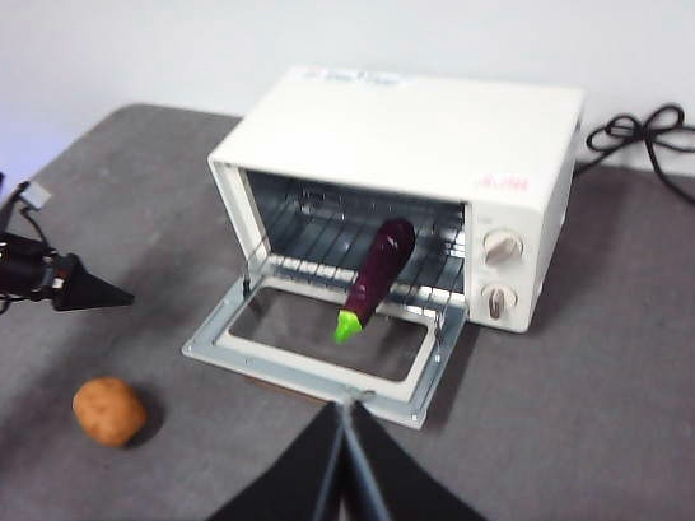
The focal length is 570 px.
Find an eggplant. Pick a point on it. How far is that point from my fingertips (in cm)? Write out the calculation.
Where the fingertips would meet: pixel (346, 414), depth ~ 13.4 cm
Eggplant: pixel (385, 260), depth ~ 60.6 cm
Ahead = object depth - fingertip depth = 60.6 - 13.4 = 47.2 cm
Right of the fingertips ~ 4.1 cm
Down from the fingertips ~ -7.2 cm
Total distance = sqrt(ahead**2 + right**2 + down**2) = sqrt(47.2**2 + 4.1**2 + (-7.2)**2) = 47.9 cm
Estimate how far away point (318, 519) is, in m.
0.09
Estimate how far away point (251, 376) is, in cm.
63.4
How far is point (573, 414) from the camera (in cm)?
58.8
